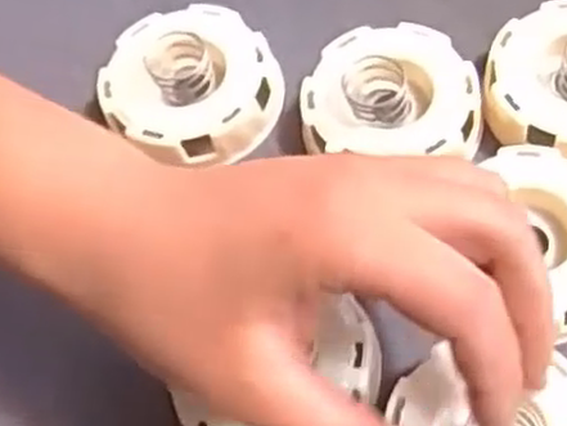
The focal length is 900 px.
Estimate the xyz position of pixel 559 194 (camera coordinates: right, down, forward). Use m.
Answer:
(0.094, -0.006, 0.297)

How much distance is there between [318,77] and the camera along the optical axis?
33.6 centimetres

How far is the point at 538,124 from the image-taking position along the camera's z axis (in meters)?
0.312

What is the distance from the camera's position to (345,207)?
21.2 centimetres

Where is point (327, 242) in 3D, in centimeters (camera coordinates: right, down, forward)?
(1.0, 0.7, 20.8)

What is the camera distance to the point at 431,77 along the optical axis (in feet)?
1.090

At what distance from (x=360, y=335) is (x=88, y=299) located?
9.0 centimetres

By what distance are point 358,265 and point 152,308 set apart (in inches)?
2.15

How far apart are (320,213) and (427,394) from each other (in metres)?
0.090

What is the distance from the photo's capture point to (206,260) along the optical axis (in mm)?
221

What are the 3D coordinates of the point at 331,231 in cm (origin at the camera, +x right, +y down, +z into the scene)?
(1.1, 0.4, 20.9)

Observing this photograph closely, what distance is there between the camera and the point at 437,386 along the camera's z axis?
0.897 feet

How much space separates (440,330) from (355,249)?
27 millimetres

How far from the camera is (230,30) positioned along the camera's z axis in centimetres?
35.5

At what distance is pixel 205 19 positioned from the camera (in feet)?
1.175

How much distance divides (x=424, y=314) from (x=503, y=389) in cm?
2.8

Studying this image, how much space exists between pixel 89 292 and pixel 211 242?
0.119 feet

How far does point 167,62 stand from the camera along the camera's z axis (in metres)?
0.354
